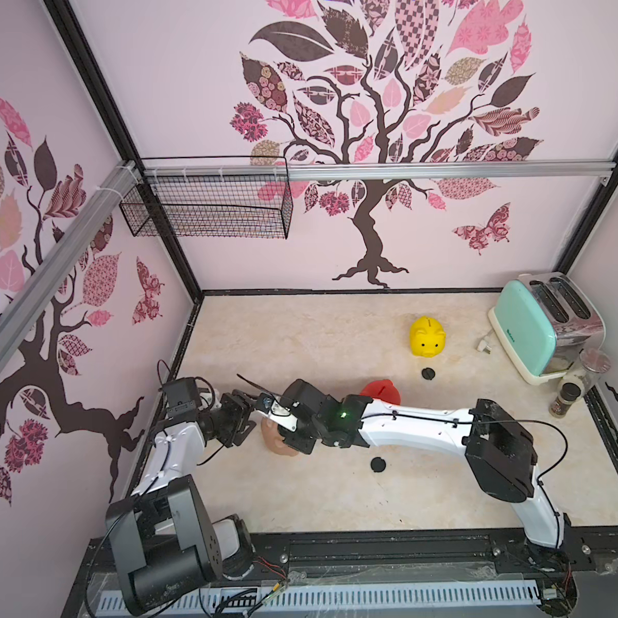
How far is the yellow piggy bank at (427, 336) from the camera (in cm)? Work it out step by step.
Physical span ≈ 11.6 cm
Edge pixels: (427, 315), (427, 357)
Span in pixels = 357 − 315 = 42 px
Focal length ≈ 370 px
Depth = focal length × physical span ÷ span in pixels = 370 × 11.6 ÷ 42 = 102.2 cm
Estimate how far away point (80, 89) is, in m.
0.765
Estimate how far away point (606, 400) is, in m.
1.033
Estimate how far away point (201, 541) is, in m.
0.426
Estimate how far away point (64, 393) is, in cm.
71.8
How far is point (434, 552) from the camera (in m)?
0.768
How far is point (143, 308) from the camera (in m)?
0.980
